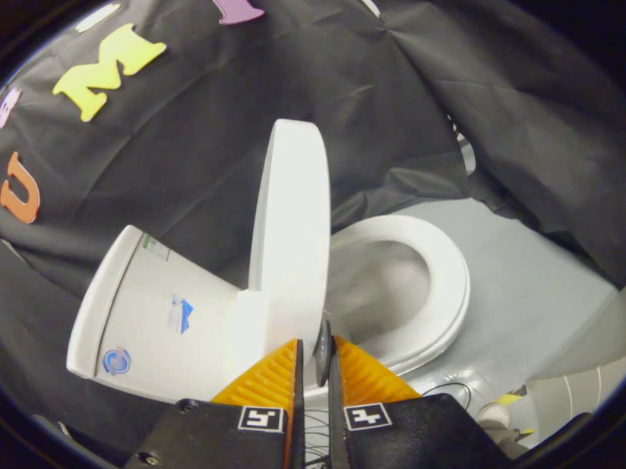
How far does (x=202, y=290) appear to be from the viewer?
473mm

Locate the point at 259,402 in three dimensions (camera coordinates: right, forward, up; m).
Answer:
(-0.021, 0.072, -0.075)

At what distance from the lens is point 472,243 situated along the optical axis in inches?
28.44

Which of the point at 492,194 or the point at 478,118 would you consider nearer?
the point at 478,118

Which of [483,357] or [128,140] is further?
[128,140]

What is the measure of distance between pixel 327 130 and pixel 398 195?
1.478 ft

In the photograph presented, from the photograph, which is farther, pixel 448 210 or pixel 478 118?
pixel 448 210

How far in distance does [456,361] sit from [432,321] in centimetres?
35.5

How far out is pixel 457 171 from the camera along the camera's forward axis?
89.6 cm

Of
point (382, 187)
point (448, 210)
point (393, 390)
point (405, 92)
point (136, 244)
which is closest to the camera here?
point (393, 390)

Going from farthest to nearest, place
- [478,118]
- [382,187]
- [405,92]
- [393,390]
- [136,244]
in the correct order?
[382,187]
[405,92]
[478,118]
[136,244]
[393,390]

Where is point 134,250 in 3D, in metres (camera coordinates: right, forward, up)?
(-0.344, 0.378, -0.032)

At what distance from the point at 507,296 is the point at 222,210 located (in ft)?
3.561

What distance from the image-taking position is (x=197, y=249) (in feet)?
3.354

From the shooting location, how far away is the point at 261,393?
79 mm

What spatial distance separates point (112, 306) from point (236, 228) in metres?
0.792

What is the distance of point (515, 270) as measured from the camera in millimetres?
563

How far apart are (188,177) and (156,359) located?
0.740 meters

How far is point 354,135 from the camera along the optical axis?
34.48 inches

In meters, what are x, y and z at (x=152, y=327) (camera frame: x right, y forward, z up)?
(-0.265, 0.309, -0.172)

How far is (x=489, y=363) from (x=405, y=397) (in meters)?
0.638

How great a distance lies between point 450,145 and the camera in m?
0.832

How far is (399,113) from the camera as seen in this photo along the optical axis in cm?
76.8
